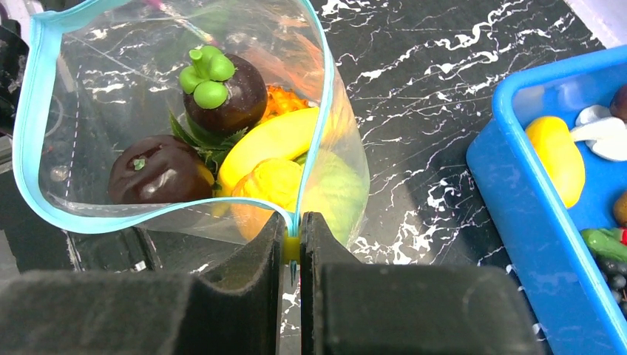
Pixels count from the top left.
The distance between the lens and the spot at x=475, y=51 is 0.466 meters.
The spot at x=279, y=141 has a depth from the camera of 0.225 meters.
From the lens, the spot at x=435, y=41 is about 0.465 meters away.
